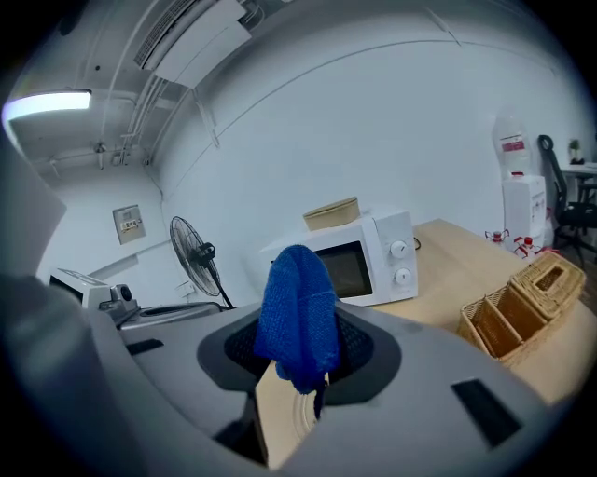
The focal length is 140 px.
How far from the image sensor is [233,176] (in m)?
1.25

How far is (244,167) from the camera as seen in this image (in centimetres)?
118.1

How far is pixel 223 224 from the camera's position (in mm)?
1476

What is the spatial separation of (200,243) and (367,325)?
1.42 meters

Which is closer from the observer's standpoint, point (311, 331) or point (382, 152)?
point (311, 331)

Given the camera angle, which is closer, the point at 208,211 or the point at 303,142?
the point at 303,142

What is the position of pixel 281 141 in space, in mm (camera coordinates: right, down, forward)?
(-160, -748, 1006)

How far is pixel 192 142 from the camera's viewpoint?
1.35m

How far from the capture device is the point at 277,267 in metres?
0.10

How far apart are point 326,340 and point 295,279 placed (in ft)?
0.15

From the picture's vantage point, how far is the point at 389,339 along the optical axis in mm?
52

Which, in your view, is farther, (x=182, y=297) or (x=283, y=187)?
(x=182, y=297)

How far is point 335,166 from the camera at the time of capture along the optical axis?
0.93 meters

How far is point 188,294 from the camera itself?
6.563ft

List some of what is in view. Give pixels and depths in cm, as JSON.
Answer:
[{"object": "microwave", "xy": [359, 264], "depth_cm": 34.7}]

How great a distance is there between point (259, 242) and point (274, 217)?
321 millimetres

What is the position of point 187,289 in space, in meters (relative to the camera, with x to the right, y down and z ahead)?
(-2.001, 0.976, 2.007)
